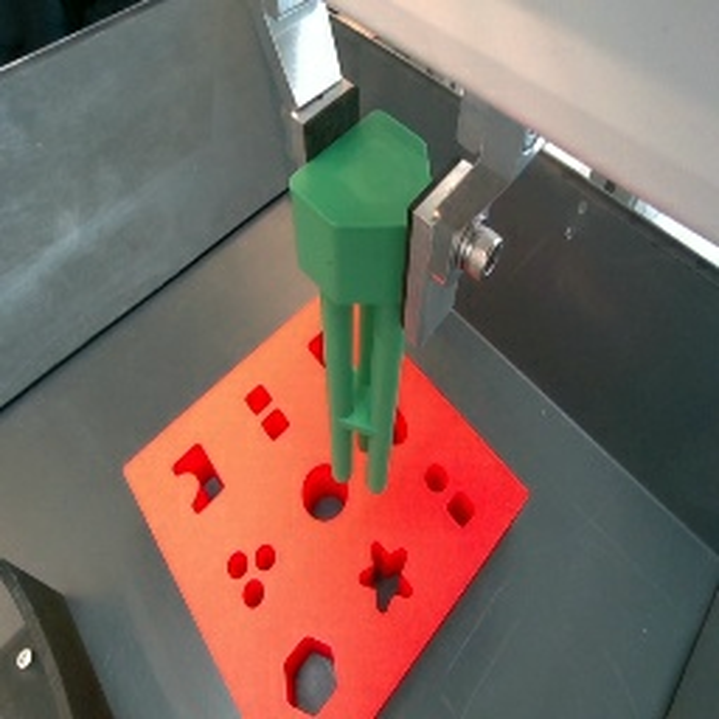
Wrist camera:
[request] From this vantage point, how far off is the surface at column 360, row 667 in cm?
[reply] 28.2 centimetres.
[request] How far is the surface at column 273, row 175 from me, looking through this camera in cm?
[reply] 55.1 centimetres.
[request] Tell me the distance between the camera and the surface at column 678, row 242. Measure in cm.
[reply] 27.8 centimetres.
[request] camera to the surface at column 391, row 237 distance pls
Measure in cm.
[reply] 12.5 centimetres.
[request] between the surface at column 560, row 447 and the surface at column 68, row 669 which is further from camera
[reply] The surface at column 560, row 447.
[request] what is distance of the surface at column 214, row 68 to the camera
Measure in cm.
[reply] 51.1 centimetres.
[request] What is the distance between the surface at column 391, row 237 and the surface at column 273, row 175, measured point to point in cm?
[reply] 46.4 centimetres.
